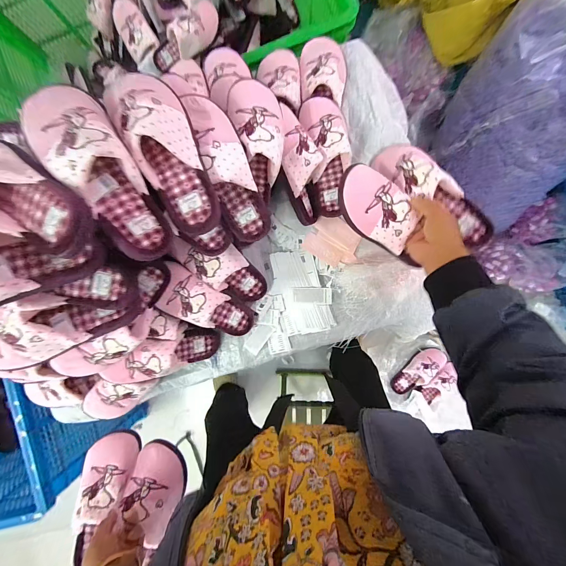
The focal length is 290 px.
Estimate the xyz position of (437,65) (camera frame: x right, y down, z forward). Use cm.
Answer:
(51.0, -71.5, 95.6)

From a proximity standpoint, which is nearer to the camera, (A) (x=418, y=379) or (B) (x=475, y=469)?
(B) (x=475, y=469)

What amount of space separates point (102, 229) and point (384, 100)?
649 millimetres

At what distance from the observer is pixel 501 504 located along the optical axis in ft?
0.555

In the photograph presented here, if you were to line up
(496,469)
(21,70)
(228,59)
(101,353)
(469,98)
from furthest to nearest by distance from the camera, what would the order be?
1. (21,70)
2. (469,98)
3. (228,59)
4. (101,353)
5. (496,469)

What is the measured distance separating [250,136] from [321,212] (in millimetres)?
245

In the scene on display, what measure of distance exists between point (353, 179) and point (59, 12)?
1262mm

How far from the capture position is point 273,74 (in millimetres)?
623

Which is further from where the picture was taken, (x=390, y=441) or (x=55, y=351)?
(x=55, y=351)

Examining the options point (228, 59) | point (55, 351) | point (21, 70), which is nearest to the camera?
point (55, 351)

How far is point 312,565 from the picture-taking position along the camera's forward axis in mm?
166

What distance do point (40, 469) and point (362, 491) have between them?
87.9 centimetres

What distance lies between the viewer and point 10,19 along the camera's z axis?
97.5 centimetres

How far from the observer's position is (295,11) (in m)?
0.965

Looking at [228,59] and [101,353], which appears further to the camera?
[228,59]

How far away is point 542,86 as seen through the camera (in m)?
0.688

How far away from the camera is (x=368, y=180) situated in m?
0.489

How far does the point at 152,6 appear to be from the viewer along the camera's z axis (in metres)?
0.881

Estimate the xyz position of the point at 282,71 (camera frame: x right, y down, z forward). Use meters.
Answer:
(-0.002, -0.451, 0.620)

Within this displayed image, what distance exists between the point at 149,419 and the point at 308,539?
1227 millimetres

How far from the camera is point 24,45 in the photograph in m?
1.040

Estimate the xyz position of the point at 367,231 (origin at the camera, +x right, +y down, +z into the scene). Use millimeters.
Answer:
(146, -89, 502)

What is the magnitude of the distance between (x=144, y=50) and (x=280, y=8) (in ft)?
1.494
